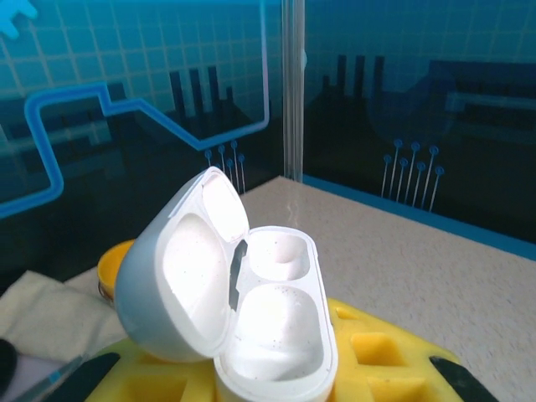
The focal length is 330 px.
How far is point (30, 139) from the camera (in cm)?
45.2
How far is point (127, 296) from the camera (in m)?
0.05
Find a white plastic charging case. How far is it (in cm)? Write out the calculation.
Position in the image: (209, 288)
Edges: (143, 231), (335, 374)
Span in pixels = √((335 - 143)² + (374 - 231)²) = 239 px
Actual span ≈ 4.2 cm
Distance = focal length × actual span / span in pixels = 330 × 4.2 / 239 = 5.8 cm
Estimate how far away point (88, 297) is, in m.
0.45
